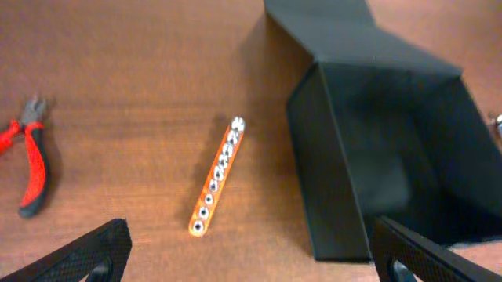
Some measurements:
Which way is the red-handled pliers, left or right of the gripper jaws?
From what I can see, left.
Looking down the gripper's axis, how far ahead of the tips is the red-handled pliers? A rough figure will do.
Approx. 13 cm.
